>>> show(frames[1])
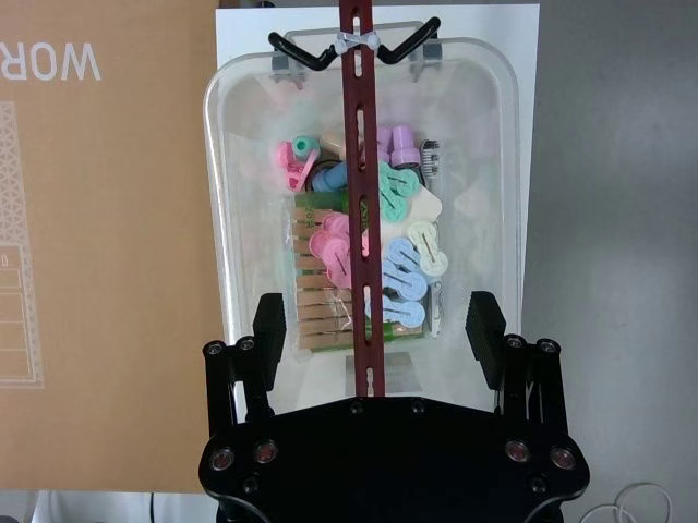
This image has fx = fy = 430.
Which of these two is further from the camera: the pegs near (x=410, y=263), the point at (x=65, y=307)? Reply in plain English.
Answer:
The point at (x=65, y=307) is the farther one.
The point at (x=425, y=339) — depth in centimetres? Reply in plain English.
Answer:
The point at (x=425, y=339) sits about 46.2 cm away.
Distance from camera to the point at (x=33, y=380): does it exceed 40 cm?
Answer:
Yes
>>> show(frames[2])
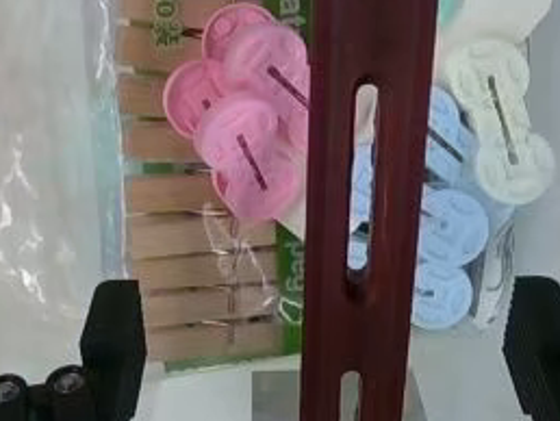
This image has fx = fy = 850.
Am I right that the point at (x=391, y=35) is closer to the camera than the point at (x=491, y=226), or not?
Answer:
Yes
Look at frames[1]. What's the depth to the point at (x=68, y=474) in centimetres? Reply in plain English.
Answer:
52.1 cm or so.
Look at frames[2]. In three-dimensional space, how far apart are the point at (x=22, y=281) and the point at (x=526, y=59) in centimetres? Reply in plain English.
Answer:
It's about 21.0 cm.
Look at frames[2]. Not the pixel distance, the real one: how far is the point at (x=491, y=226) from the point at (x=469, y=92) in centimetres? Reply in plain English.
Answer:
That's roughly 5.7 cm.
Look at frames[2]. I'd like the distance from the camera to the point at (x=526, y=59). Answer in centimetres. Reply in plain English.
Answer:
Looks like 31.5 cm.
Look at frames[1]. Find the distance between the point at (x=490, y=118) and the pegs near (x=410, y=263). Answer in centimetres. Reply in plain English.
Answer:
They're about 16.3 cm apart.
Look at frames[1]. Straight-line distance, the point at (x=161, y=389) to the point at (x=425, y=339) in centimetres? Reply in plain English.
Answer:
I'd say 31.6 cm.
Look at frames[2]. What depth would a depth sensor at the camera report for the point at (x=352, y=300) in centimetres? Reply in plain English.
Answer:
The point at (x=352, y=300) sits about 15.7 cm away.
